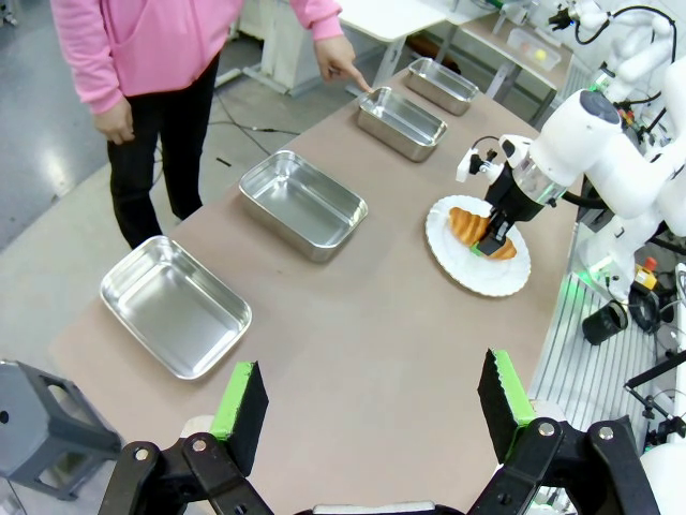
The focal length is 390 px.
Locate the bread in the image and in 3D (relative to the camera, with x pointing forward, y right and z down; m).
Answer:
(467, 223), at (0.697, 0.233, -0.074)

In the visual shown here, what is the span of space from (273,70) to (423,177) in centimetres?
175.5

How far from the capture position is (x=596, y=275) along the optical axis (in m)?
0.937

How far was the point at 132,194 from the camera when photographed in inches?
42.98

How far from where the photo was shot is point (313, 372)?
50.2 cm

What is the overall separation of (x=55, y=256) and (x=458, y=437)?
1.605 metres

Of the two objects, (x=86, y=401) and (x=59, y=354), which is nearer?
(x=59, y=354)

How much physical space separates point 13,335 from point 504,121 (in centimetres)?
188.0

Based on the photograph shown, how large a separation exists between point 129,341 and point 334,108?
2.045 meters

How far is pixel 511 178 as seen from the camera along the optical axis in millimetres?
545

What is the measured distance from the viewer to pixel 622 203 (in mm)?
483

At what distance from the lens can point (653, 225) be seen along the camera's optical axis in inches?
29.67

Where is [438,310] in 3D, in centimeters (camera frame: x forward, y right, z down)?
(60.9, 15.4, 7.6)

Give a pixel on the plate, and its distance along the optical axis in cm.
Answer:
[480, 275], 65.9 cm

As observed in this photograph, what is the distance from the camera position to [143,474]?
0.262ft

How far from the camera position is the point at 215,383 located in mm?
457

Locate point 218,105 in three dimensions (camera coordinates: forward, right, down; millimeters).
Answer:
(1986, -700, -883)

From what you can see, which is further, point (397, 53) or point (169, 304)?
point (397, 53)

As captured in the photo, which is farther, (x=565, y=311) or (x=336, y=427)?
(x=565, y=311)
